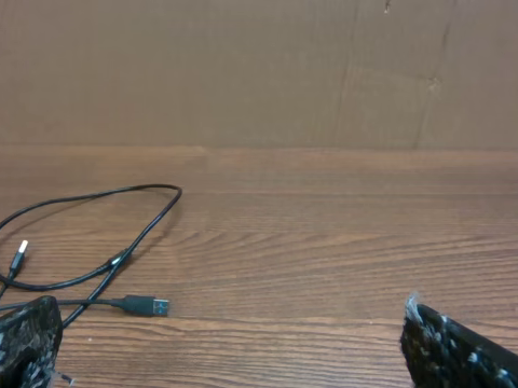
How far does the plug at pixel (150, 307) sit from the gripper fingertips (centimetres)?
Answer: roughly 22.7 cm
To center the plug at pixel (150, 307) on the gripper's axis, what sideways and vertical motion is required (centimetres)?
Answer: 7.4 cm to the left, 14.7 cm down
